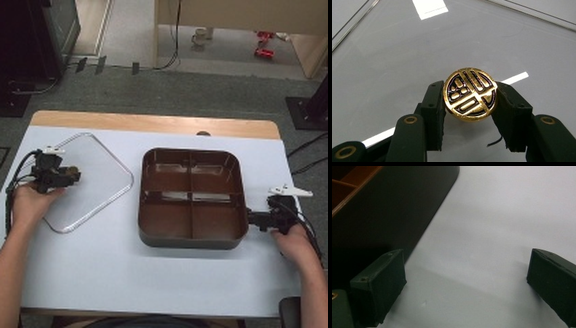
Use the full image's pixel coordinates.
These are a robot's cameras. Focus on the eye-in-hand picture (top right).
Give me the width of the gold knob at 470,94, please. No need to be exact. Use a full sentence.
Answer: To fit around the gold knob at 470,94, the fingers should spread 3 cm.
